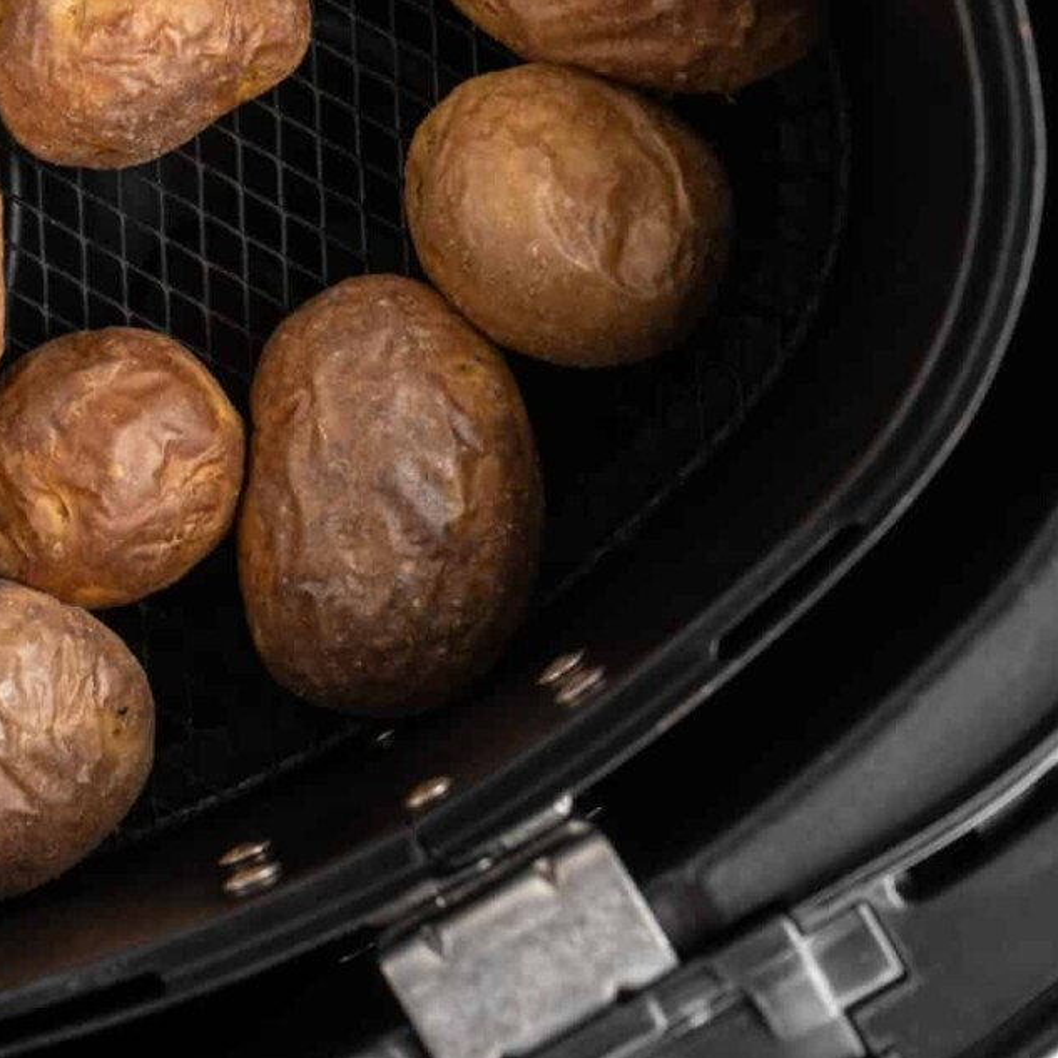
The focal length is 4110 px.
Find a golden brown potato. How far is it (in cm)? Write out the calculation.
Pixel: (385, 500)
Edges: (385, 274), (388, 711)
Apparent size = √((388 - 385)² + (711 - 274)²) = 437 px
True size ≈ 5.3 cm
Depth = focal length · true size / apparent size = 4110 · 5.3 / 437 = 49.8 cm
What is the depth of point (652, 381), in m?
0.520
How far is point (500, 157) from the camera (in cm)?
50.2
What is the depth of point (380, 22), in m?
0.528
